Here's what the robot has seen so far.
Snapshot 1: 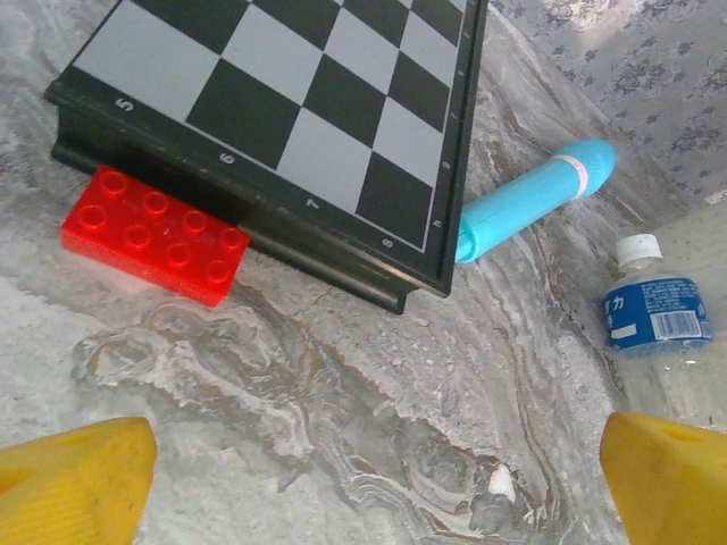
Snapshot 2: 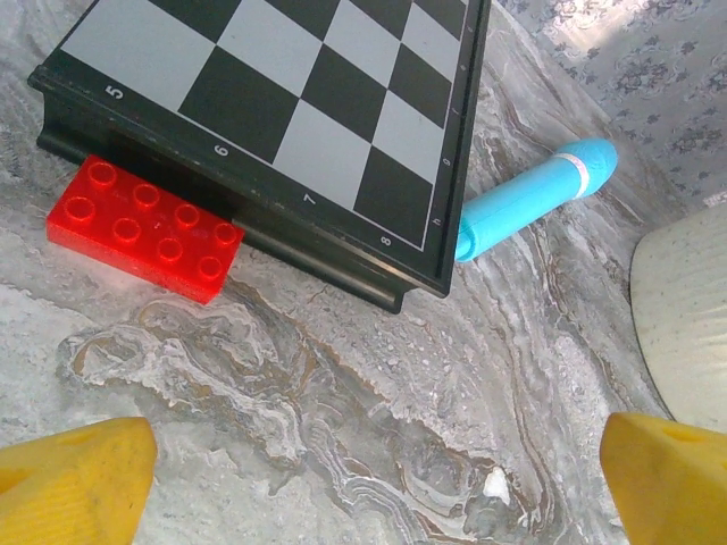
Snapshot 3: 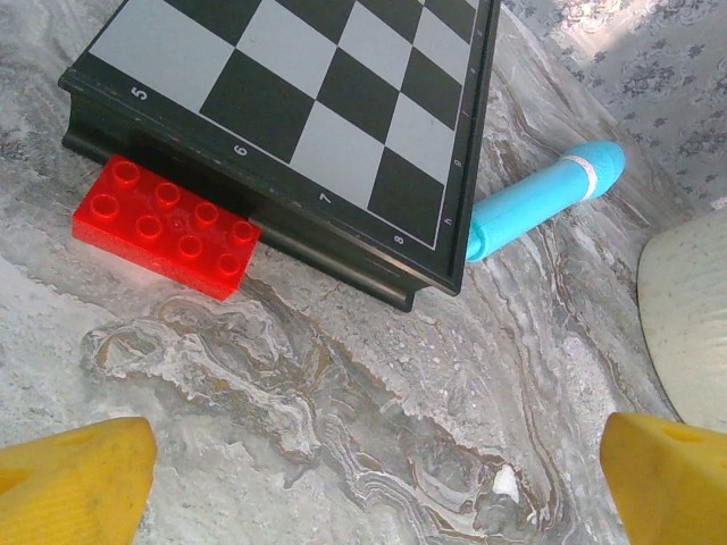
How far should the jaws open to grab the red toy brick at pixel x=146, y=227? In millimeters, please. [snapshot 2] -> 34 millimeters.
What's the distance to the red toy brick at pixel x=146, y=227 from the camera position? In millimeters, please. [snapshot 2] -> 167 millimeters.
